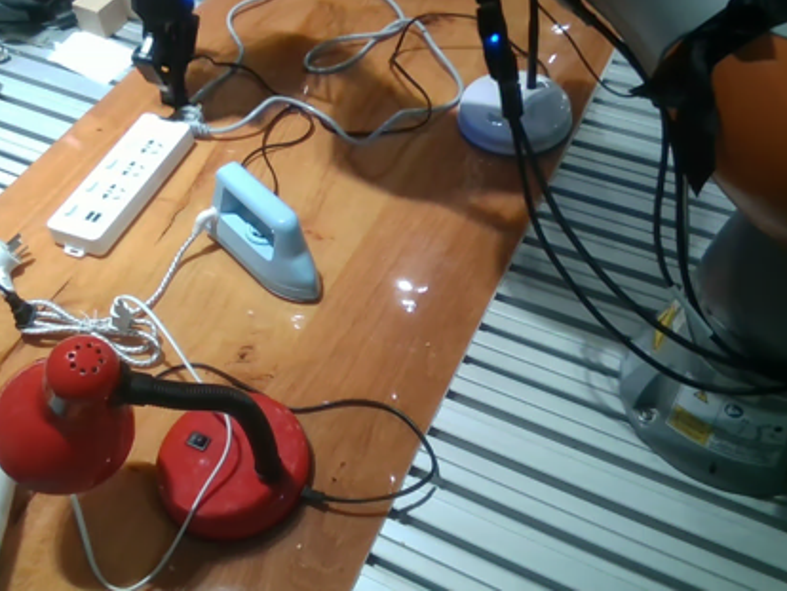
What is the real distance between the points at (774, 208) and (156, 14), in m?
0.735
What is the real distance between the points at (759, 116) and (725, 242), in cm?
20.2
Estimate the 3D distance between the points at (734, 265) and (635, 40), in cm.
20.8
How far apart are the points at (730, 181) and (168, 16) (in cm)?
69.9
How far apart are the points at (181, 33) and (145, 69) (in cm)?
7.0
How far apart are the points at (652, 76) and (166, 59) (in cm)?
66.4
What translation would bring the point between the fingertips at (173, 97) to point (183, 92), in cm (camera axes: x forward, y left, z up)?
0.9, -1.1, 0.9
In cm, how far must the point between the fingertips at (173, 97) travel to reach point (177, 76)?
2.7
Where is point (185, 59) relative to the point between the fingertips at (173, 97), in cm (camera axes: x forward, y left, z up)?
-2.5, -2.0, 4.4
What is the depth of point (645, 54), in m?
0.582
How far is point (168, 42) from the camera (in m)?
1.056
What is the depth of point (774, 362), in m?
0.663
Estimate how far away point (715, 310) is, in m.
0.684
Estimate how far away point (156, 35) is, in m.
1.032
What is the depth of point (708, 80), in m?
0.537
